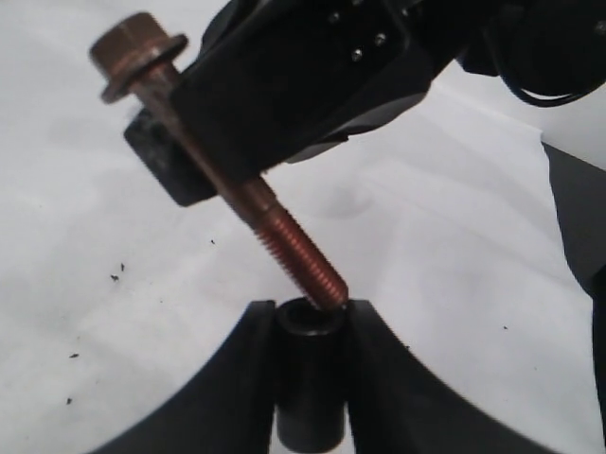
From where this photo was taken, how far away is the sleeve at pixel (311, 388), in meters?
approx. 0.105 m
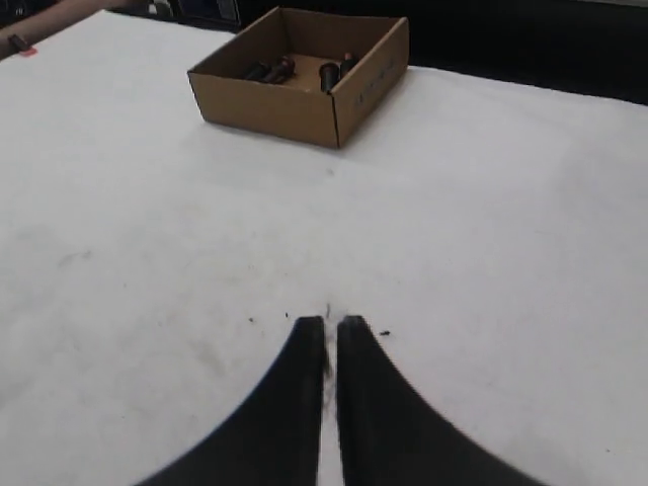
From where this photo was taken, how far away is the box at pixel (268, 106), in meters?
approx. 0.408 m
